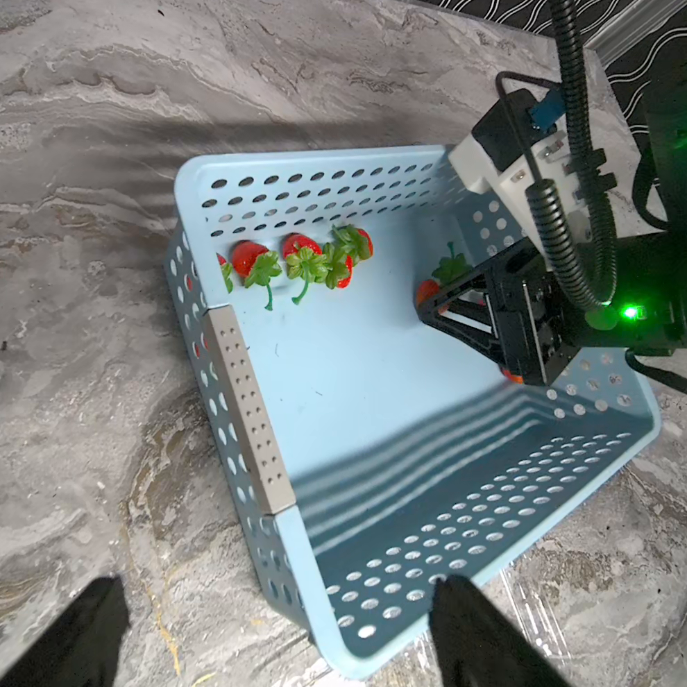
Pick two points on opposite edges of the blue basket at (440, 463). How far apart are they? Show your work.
True size: about 24.2 cm
Edge pixels: (188, 161), (512, 559)
Size in the image = sqrt((512 - 188)^2 + (559 - 161)^2) = 513 px
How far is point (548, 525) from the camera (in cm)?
25.5
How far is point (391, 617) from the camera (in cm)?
20.7
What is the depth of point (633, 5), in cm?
64.4
